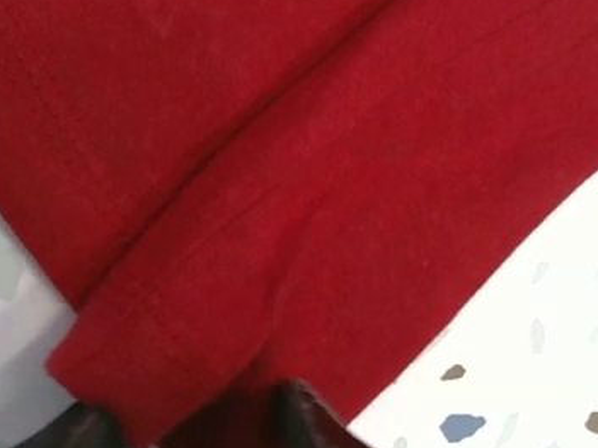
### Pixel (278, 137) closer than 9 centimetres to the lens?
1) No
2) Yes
1

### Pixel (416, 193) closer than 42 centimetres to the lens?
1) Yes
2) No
1

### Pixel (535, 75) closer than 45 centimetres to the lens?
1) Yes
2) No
1

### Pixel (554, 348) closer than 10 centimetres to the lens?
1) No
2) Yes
1

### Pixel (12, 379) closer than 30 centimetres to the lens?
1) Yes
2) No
1

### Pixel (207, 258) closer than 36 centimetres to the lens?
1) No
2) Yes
2

